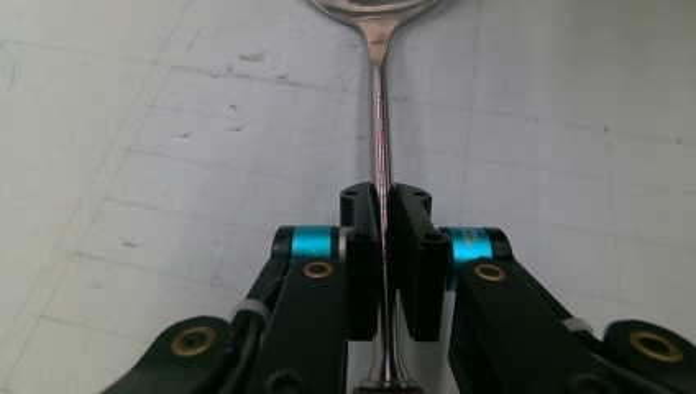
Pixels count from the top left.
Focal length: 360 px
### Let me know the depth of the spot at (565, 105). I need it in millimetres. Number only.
132

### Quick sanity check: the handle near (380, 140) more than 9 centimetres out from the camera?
Yep.

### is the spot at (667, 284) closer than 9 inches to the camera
Yep.

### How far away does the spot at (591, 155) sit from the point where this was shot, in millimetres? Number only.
123

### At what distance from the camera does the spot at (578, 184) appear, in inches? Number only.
4.7

